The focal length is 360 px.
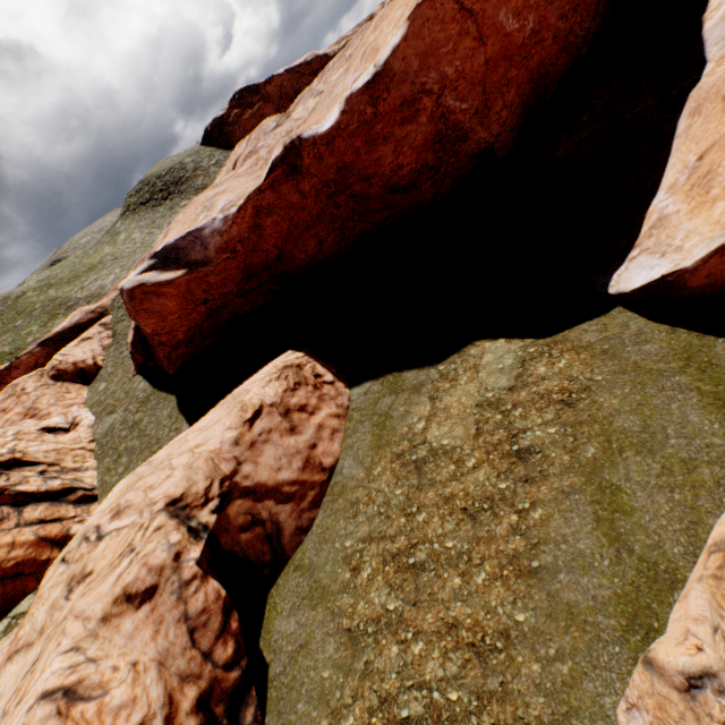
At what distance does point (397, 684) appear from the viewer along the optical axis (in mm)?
8219

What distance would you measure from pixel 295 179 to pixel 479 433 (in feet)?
44.8

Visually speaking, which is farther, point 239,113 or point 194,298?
point 239,113

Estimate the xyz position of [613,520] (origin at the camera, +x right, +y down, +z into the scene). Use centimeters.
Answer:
(586, 369, 846)

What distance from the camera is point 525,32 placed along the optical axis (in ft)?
53.0

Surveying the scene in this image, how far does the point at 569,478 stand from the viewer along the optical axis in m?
9.39

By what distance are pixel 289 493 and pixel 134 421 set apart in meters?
13.7

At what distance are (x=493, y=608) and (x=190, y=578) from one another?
25.4 feet

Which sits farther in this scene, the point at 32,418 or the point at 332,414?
the point at 32,418

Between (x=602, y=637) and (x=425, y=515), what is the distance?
4.49 metres

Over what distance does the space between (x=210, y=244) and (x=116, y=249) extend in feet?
127

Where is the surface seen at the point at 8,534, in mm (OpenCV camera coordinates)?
(-14740, 7146, 15094)

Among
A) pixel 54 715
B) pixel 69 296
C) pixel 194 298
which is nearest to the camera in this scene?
pixel 54 715

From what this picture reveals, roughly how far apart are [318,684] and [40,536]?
46.9 feet

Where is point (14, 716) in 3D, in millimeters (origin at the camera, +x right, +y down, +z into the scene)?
(-7800, 7927, 8117)

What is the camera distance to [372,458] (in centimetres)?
1243

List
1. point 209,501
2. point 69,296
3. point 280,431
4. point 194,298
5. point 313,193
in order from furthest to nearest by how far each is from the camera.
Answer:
point 69,296
point 194,298
point 313,193
point 280,431
point 209,501

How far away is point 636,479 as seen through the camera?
874cm

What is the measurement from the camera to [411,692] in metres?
8.02

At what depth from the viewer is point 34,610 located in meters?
11.0

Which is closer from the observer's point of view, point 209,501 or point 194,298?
point 209,501

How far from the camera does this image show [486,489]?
10.1 m

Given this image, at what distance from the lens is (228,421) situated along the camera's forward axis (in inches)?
522
